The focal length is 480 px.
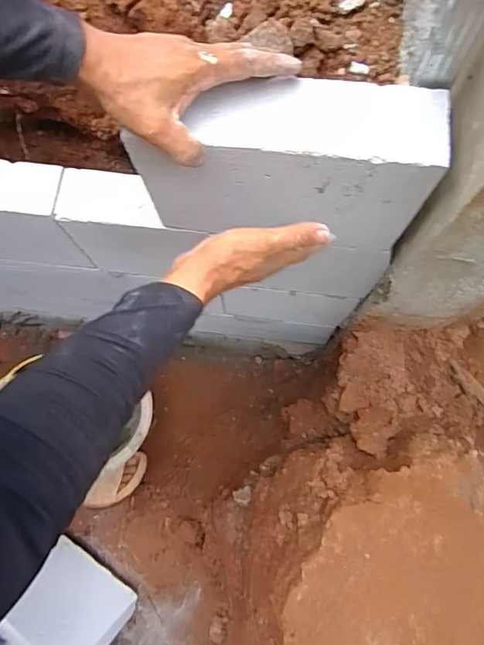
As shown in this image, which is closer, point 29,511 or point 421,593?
point 29,511

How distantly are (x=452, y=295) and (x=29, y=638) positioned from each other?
1.018 m

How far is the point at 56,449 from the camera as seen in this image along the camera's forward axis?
328 mm

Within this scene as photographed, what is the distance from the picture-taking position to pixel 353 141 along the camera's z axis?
0.410 meters

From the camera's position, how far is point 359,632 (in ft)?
2.195

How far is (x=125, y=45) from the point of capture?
379mm

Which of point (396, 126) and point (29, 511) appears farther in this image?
point (396, 126)

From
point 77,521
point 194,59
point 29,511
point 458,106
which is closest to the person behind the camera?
point 29,511

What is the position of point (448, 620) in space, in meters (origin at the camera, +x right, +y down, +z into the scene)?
(0.295, 0.426, 0.683)

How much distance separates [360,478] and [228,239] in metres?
0.475

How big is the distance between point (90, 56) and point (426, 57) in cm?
27.4

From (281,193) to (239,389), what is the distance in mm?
780

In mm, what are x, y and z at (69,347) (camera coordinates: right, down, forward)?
(-137, 20, 382)

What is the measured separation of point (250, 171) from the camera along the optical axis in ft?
1.491

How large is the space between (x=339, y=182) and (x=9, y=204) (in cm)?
43.6

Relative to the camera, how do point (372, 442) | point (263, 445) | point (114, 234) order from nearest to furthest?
1. point (114, 234)
2. point (372, 442)
3. point (263, 445)

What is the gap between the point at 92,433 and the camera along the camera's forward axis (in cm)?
34.3

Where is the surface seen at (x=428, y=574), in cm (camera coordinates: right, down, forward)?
(27.1, 36.5, 69.2)

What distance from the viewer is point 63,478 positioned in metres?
0.323

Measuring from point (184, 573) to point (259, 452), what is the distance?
12.61 inches

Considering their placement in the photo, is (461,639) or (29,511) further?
(461,639)

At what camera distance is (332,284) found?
743 mm

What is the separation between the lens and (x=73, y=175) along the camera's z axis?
0.638m
